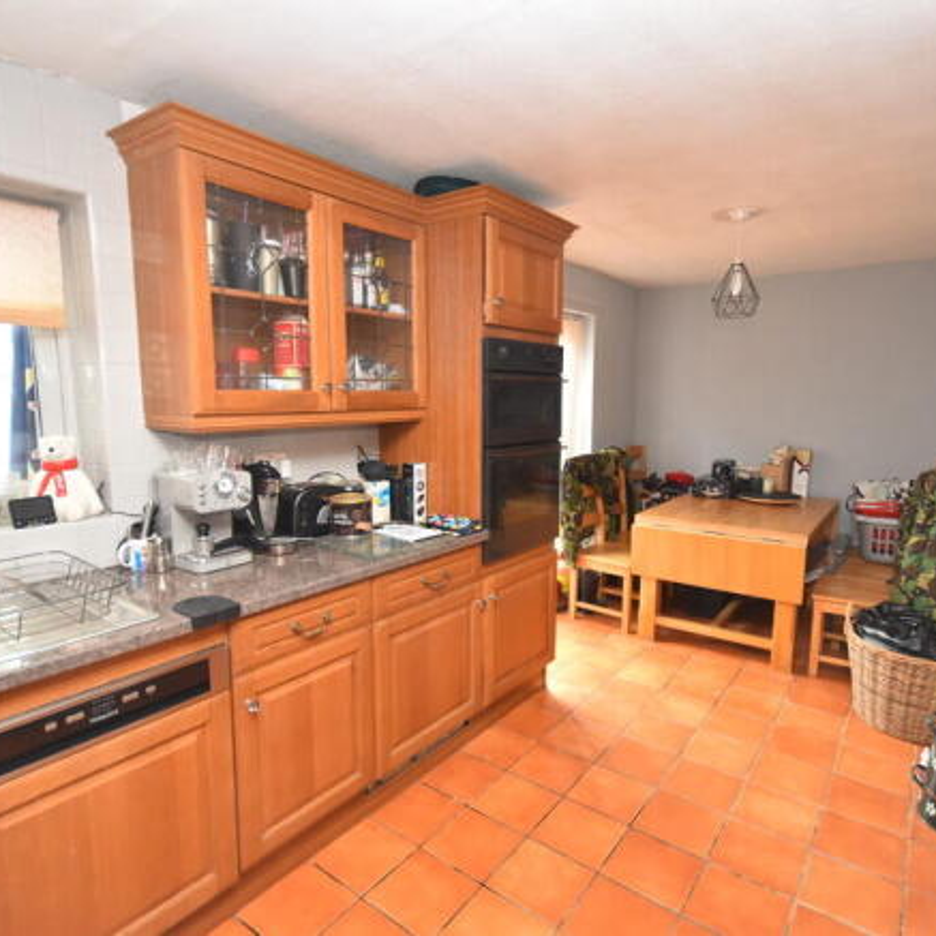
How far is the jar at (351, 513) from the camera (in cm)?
235.1
